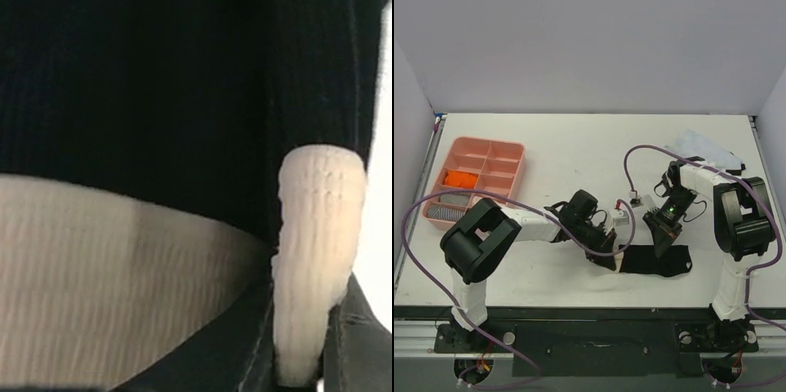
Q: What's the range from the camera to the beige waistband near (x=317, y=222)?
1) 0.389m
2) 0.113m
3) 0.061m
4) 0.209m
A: 2) 0.113m
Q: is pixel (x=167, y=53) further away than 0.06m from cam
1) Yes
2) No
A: 1) Yes
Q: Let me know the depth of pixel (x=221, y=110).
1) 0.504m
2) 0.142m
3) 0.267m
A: 2) 0.142m
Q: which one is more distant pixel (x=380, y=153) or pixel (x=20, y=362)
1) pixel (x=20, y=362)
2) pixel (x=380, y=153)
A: 2) pixel (x=380, y=153)
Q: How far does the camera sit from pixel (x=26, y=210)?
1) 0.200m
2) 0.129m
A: 2) 0.129m
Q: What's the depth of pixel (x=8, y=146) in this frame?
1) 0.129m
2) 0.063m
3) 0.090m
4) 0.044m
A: 1) 0.129m
